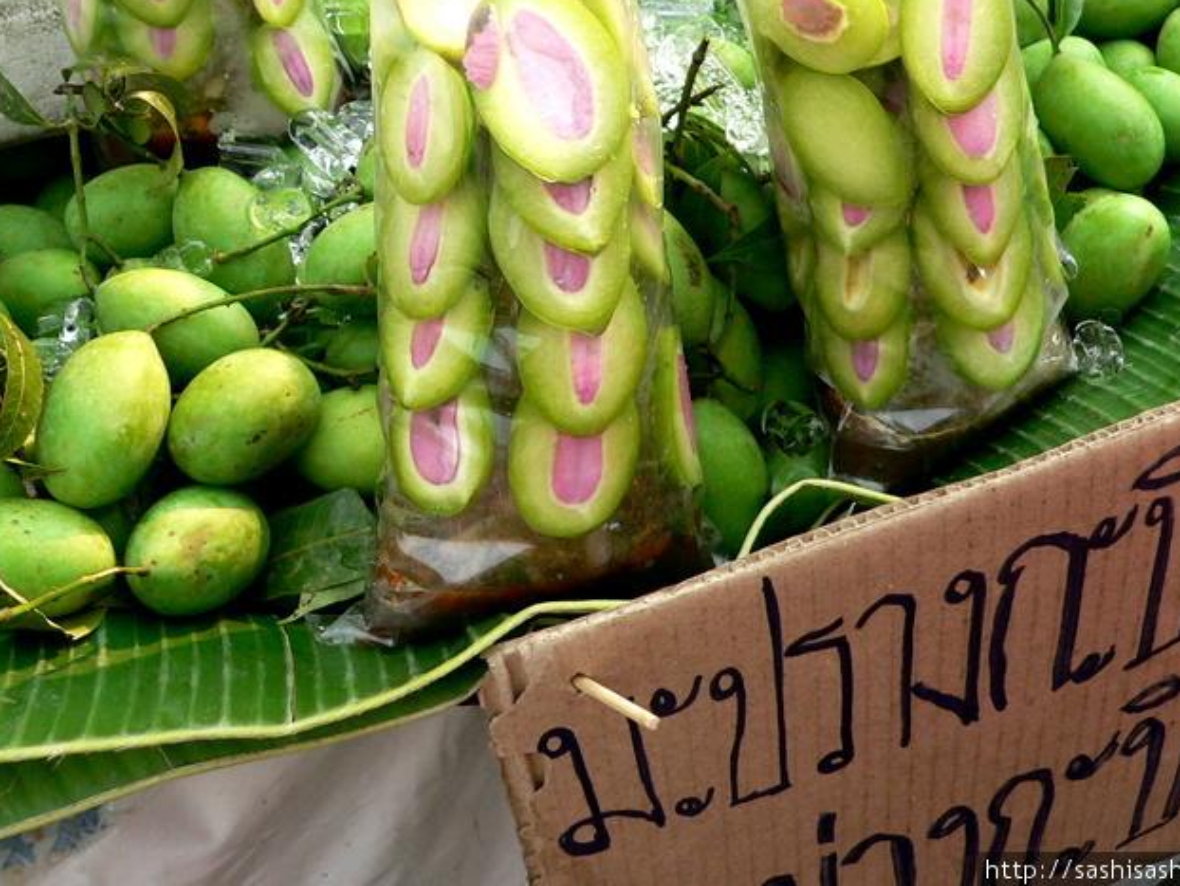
Teleop here, how wide is the whole green fruit at (196, 551) so I can set the jaws?
about 3.8 centimetres
Compute the depth of the fruit stem at (35, 604) in camera coordinates.
about 61.4 centimetres
